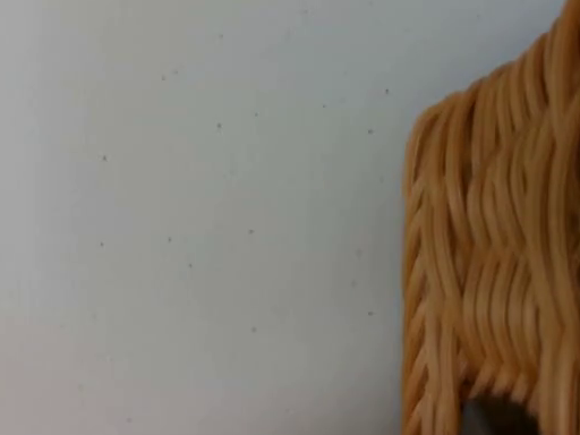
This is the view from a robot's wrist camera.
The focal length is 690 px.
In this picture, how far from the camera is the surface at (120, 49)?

approx. 0.15 meters

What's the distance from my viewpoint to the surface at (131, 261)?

approx. 0.15 meters

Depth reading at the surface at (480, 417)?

approx. 0.11 meters

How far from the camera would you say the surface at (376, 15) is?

approx. 0.18 meters

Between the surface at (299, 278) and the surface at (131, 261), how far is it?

approx. 0.04 meters

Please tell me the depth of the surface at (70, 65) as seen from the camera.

approx. 0.14 meters

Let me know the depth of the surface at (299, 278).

approx. 0.16 meters

